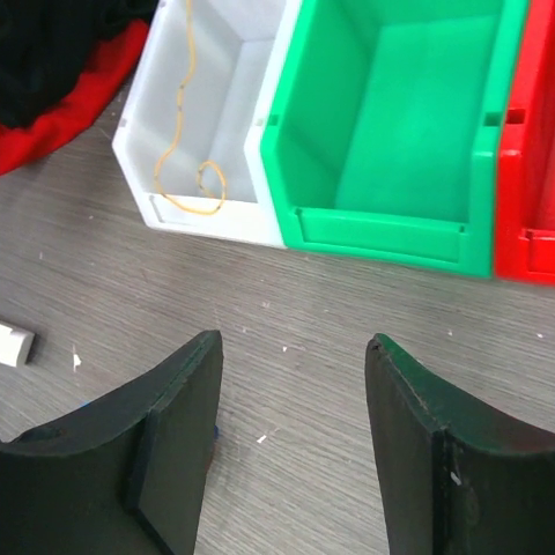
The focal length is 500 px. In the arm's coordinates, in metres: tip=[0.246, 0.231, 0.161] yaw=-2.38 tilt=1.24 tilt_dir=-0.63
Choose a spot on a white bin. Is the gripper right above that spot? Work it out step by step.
White bin: pixel (236, 23)
Spot straight below the gripper: (423, 392)
Offset right in the picture ≈ -0.114 m
Offset up in the picture ≈ 0.284 m
Picture right, in the arm's axes = (cos(yaw), sin(yaw)) = (cos(-2.38), sin(-2.38)) = (-0.724, -0.690)
Picture up, in the arm's axes = (-sin(yaw), cos(yaw)) = (0.690, -0.724)
Move = offset right · picture right + offset up · picture up = -0.114 · (-0.724, -0.690) + 0.284 · (0.690, -0.724) = (0.278, -0.127) m
Target = tip + move = (0.246, 0.231) + (0.278, -0.127) = (0.524, 0.104) m
Distance to move = √(0.278² + (-0.127)²) = 0.306 m
Lined up (within 0.02 m)? 0.306 ≥ 0.02, so no
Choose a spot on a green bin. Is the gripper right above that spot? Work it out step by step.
Green bin: pixel (386, 116)
Spot straight below the gripper: (423, 392)
Offset right in the picture ≈ -0.007 m
Offset up in the picture ≈ 0.175 m
Picture right, in the arm's axes = (cos(yaw), sin(yaw)) = (cos(-2.38), sin(-2.38)) = (-0.724, -0.690)
Picture up, in the arm's axes = (-sin(yaw), cos(yaw)) = (0.690, -0.724)
Move = offset right · picture right + offset up · picture up = -0.007 · (-0.724, -0.690) + 0.175 · (0.690, -0.724) = (0.126, -0.122) m
Target = tip + move = (0.246, 0.231) + (0.126, -0.122) = (0.372, 0.109) m
Distance to move = √(0.126² + (-0.122)²) = 0.175 m
Lined up (within 0.02 m)? 0.175 ≥ 0.02, so no
